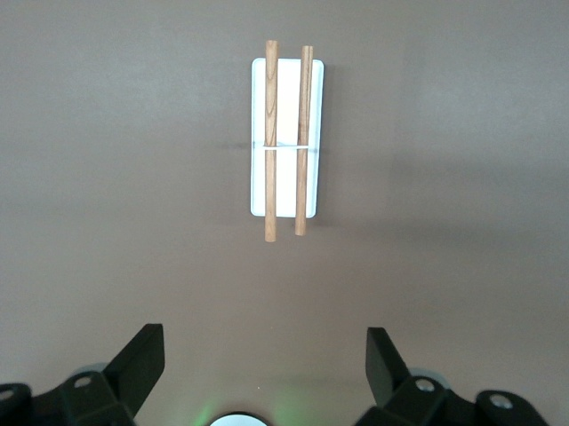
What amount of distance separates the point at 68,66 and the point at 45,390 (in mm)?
610

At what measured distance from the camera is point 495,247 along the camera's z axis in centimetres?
58.3

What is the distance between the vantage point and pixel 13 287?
0.62 m

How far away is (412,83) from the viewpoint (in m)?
0.52

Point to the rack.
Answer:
(286, 143)

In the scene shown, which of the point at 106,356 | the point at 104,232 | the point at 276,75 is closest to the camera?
the point at 276,75

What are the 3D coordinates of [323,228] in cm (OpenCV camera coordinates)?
(6.0, 2.0, 57.9)

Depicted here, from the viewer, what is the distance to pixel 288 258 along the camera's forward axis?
1.951 ft

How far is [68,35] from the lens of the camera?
506 millimetres

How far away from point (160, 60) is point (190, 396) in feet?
2.00

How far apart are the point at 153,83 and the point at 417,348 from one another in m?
0.64

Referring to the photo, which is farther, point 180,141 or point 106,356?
point 106,356

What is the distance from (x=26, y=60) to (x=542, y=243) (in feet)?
2.88

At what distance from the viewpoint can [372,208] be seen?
1.863ft

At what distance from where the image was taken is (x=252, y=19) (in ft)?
1.63

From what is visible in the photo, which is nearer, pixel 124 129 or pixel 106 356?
pixel 124 129

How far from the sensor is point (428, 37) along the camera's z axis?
0.50 meters

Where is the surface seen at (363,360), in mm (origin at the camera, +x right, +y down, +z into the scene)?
(143, 272, 647)
